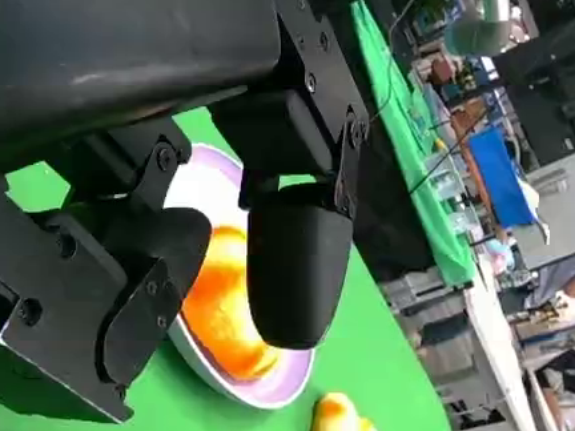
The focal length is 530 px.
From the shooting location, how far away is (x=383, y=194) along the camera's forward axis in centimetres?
120.1

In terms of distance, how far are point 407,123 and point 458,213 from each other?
0.303 meters

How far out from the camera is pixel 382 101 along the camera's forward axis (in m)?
1.083

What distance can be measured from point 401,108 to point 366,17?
0.214 metres

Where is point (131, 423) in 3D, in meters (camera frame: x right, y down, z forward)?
(-0.076, 0.102, 0.255)

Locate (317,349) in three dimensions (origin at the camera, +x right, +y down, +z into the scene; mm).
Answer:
(27, 123, 480)

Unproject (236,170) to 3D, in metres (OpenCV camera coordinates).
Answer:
(-0.041, -0.036, 0.425)

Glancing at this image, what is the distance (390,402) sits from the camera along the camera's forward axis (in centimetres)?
60.2

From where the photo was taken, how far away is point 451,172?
1.246m

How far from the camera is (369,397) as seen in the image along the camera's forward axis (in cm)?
54.7

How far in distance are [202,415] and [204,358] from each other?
38mm

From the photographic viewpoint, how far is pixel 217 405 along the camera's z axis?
0.321m

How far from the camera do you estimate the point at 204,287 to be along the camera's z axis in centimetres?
31.5

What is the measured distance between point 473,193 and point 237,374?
125.1 cm

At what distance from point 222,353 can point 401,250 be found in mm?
1029

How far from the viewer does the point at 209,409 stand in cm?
31.2

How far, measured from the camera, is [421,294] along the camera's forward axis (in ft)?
4.602
